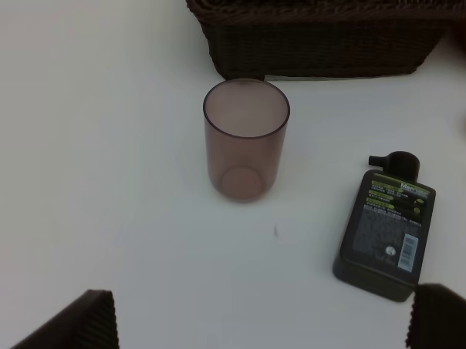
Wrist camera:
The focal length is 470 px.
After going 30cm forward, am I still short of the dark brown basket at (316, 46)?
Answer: yep
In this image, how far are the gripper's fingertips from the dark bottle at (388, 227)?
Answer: Close to 28.7cm.
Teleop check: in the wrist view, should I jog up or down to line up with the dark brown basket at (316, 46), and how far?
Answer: 2.0cm up relative to the gripper axis.
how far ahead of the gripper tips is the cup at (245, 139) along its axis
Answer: 23.8cm ahead.
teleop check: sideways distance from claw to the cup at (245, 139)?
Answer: From here, 0.6cm to the left.
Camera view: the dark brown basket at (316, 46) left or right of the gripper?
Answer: The answer is right.
